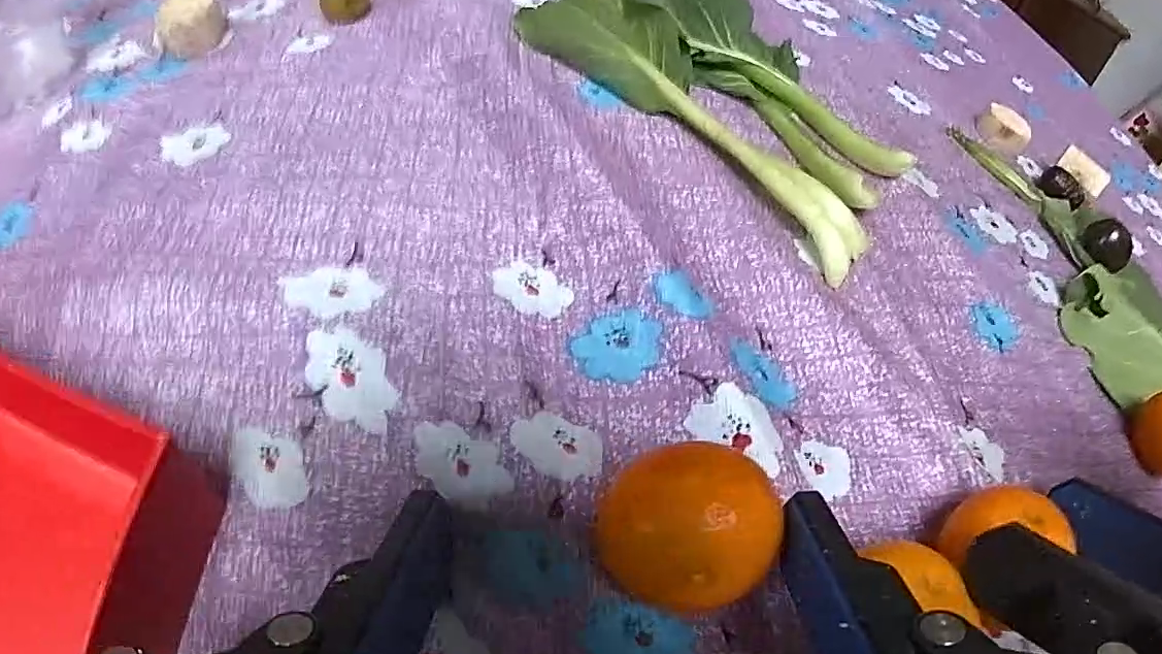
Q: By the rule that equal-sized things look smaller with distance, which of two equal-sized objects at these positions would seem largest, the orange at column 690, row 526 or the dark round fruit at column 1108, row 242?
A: the orange
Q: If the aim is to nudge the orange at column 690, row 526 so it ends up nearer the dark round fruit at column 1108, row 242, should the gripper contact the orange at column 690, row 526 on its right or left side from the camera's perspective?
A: left
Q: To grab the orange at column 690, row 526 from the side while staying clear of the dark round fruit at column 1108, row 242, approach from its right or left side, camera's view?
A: left
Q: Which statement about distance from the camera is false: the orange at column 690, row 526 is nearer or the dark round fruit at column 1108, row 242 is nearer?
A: the dark round fruit is nearer
